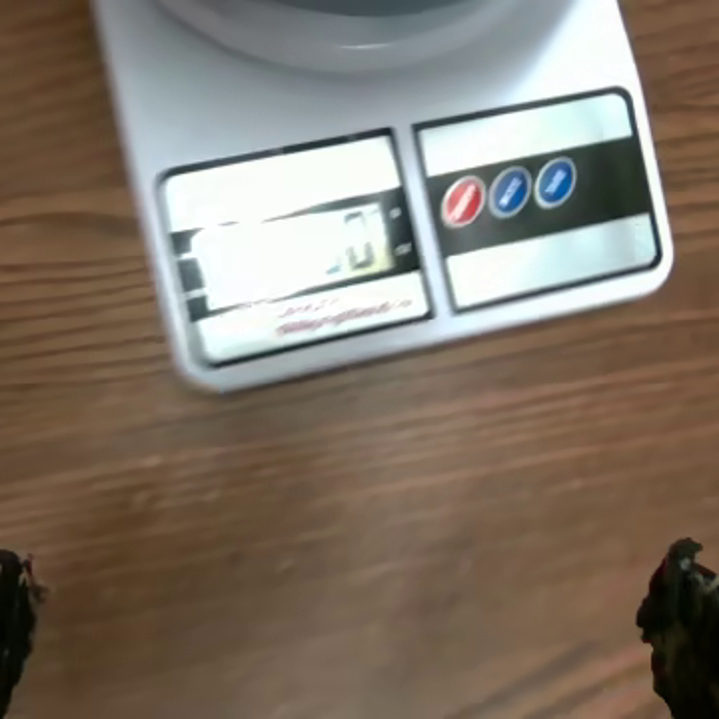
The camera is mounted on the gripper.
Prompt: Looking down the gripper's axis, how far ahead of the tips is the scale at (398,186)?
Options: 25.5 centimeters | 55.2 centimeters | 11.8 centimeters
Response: 11.8 centimeters

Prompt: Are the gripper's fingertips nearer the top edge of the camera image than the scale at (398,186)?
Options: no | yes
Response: no

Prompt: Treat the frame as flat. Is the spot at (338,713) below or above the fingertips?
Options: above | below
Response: below

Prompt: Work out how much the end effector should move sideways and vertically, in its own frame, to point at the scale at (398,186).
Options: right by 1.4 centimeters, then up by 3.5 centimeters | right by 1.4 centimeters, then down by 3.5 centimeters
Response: right by 1.4 centimeters, then up by 3.5 centimeters

